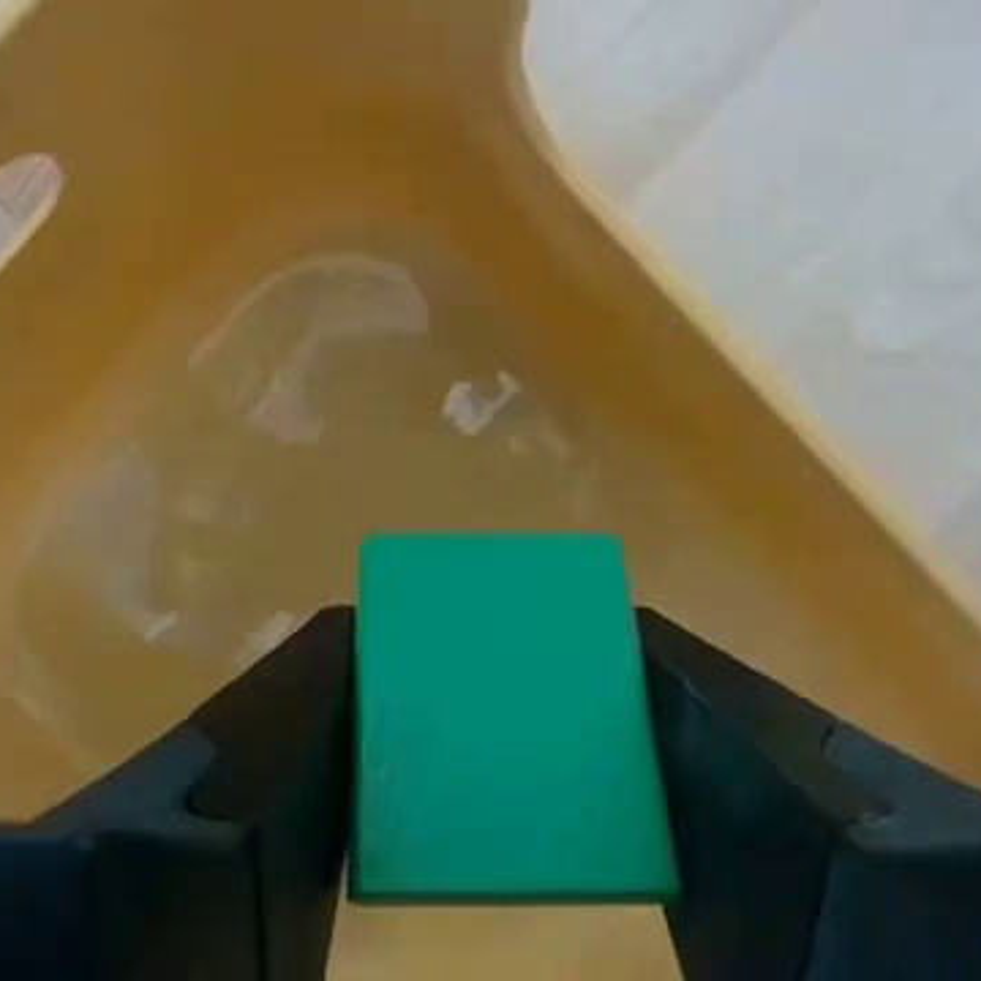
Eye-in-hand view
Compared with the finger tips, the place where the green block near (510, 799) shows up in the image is lower.
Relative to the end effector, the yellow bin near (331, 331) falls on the left.
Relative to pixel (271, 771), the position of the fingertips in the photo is higher.
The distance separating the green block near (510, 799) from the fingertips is 27 mm.
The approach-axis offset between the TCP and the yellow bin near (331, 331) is 70 mm.
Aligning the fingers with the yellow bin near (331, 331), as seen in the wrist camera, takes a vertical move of 28 mm up.
